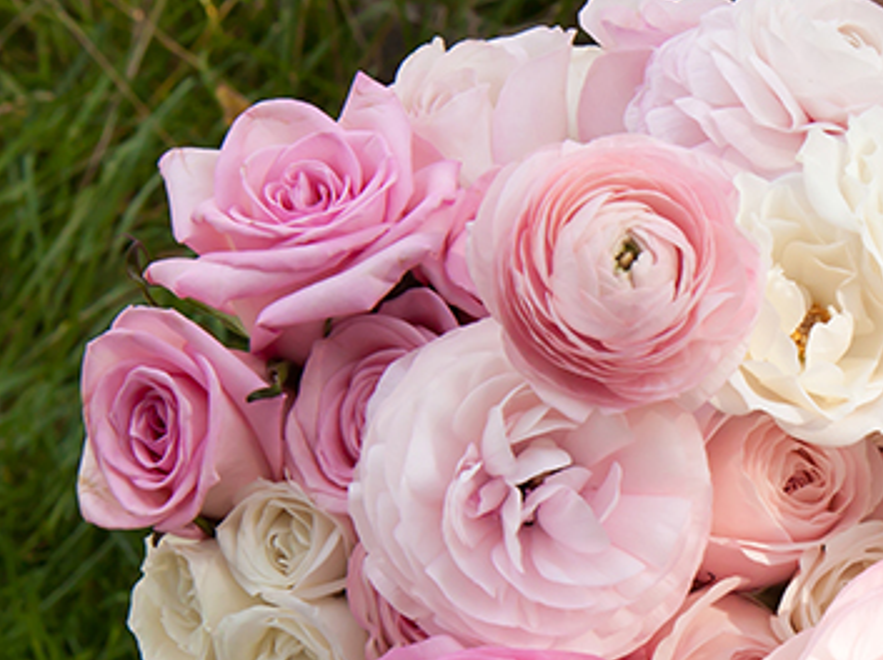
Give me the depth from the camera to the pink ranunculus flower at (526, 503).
about 46.5 cm
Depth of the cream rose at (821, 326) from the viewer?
about 47.4 cm
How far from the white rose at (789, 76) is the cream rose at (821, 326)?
about 7.6 cm
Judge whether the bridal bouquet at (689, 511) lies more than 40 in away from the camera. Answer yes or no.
no
